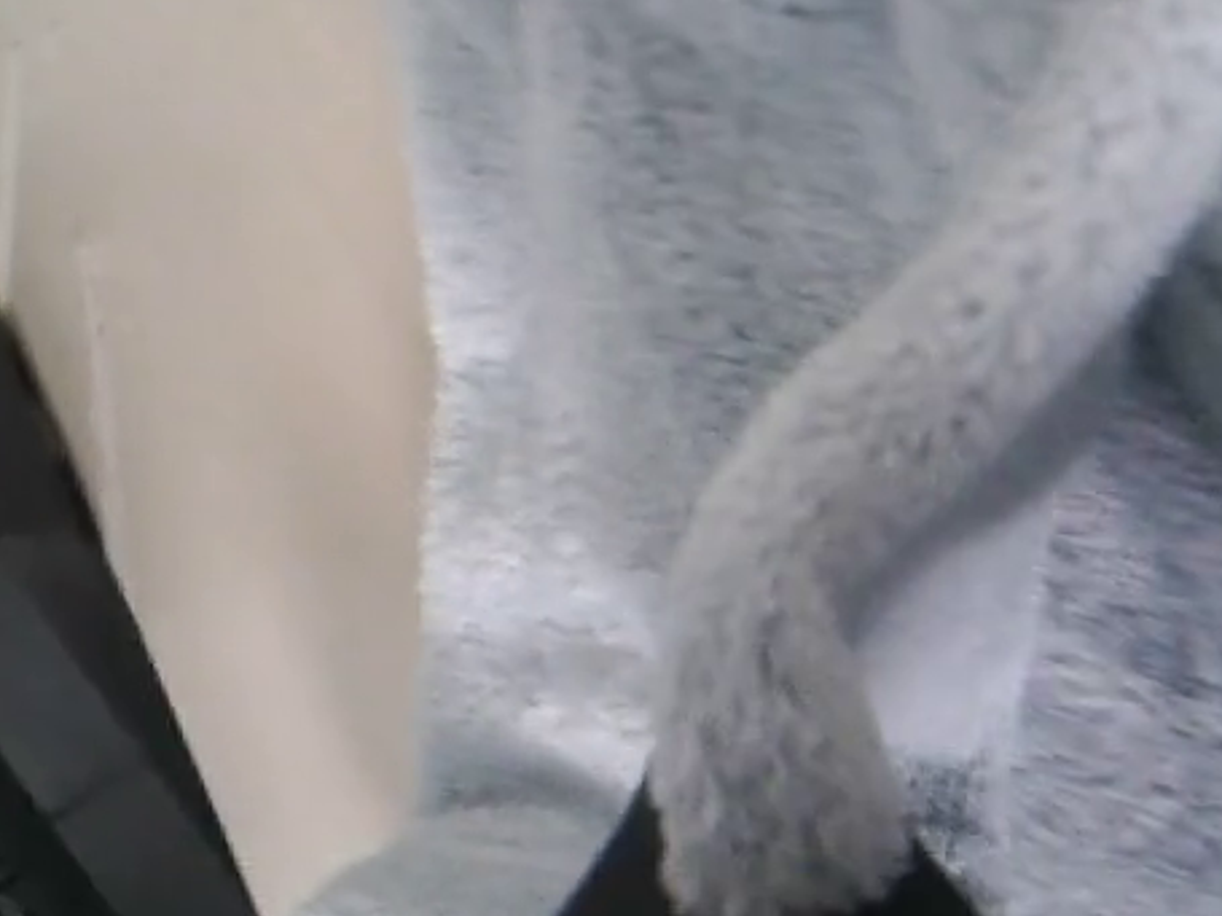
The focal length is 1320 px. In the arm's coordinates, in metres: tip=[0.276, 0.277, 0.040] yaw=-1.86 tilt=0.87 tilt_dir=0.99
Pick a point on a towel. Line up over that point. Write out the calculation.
Towel: pixel (1215, 621)
Going straight down, the gripper lands at: (967, 754)
Error right in the picture ≈ 0.024 m
Error up in the picture ≈ 0.019 m
Picture right, in the arm's axes = (cos(yaw), sin(yaw)) = (cos(-1.86), sin(-1.86)) = (-0.285, -0.958)
Picture up, in the arm's axes = (-sin(yaw), cos(yaw)) = (0.958, -0.285)
Move = error right * picture right + error up * picture up = 0.024 * (-0.285, -0.958) + 0.019 * (0.958, -0.285) = (0.011, -0.028) m
Goal = tip + move = (0.276, 0.277) + (0.011, -0.028) = (0.287, 0.249) m
Distance to move = sqrt(0.011^2 + (-0.028)^2) = 0.030 m
Lined up before moving (within 0.02 m)? 0.030 >= 0.02, so no
